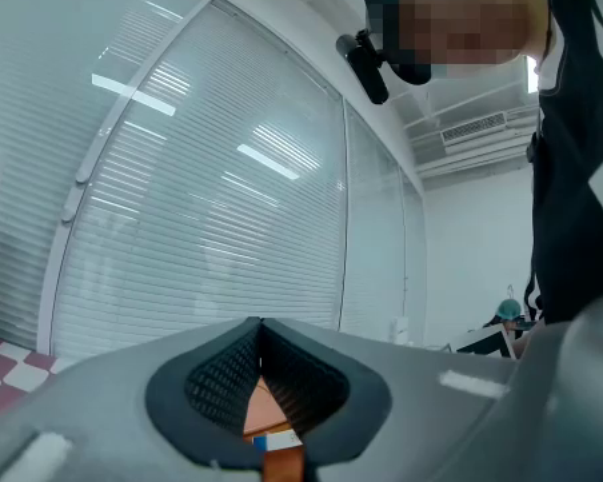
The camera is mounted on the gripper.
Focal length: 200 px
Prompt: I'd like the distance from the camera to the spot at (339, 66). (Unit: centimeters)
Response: approx. 138.4 cm

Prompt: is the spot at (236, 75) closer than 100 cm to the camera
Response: yes

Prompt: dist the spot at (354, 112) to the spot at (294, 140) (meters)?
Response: approx. 0.907 m

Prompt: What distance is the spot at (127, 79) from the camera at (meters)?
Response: approx. 0.335 m

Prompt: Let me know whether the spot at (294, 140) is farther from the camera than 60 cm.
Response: yes

